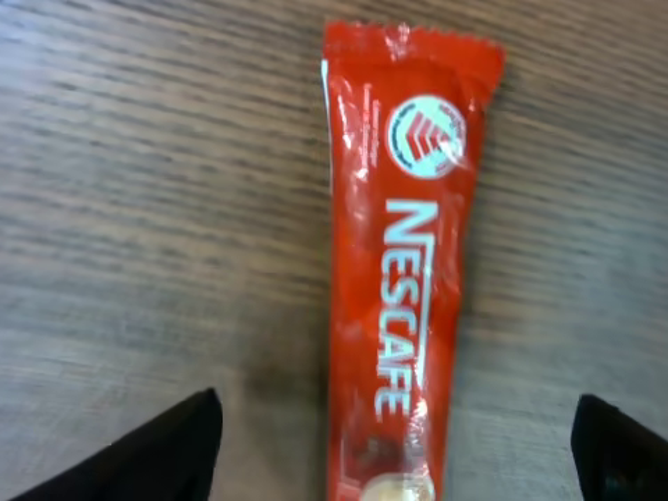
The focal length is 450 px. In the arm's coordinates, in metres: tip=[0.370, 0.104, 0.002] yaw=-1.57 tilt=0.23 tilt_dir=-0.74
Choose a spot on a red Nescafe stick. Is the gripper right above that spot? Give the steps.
Red Nescafe stick: pixel (401, 265)
Going straight down, the gripper lands at: (393, 407)
Gap right in the picture: about 0.001 m
Gap up in the picture: about 0.032 m
Picture right, in the arm's axes = (cos(yaw), sin(yaw)) = (cos(-1.57), sin(-1.57)) = (0.001, -1.000)
Picture up, in the arm's axes = (-sin(yaw), cos(yaw)) = (1.000, 0.001)
Move = gap right * picture right + gap up * picture up = 0.001 * (0.001, -1.000) + 0.032 * (1.000, 0.001) = (0.032, -0.001) m
Target = tip + move = (0.370, 0.104) + (0.032, -0.001) = (0.402, 0.103) m
Length of the move = sqrt(0.032^2 + (-0.001)^2) = 0.032 m
Lined up (within 0.02 m)? 0.032 >= 0.02, so no
